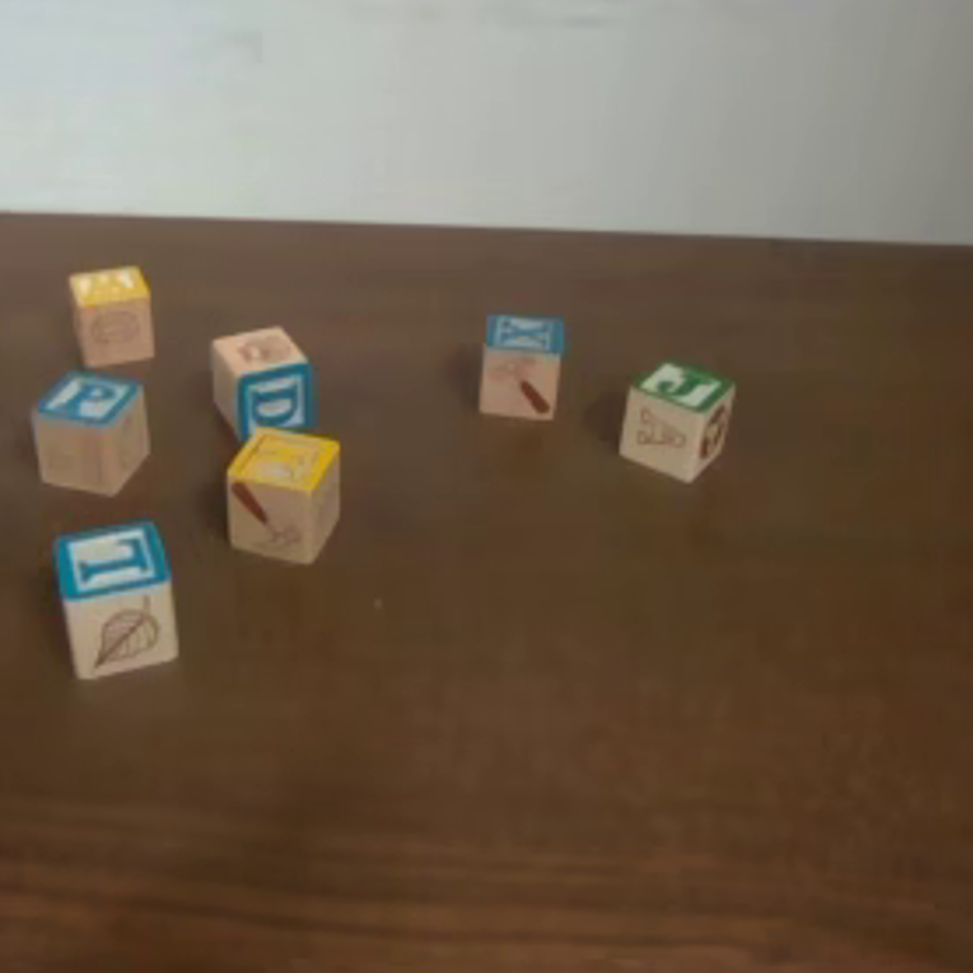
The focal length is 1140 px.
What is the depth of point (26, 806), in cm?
29.2
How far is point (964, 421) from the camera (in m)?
0.47
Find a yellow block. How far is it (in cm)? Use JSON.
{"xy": [285, 460], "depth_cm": 37.5}
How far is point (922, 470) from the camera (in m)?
0.43
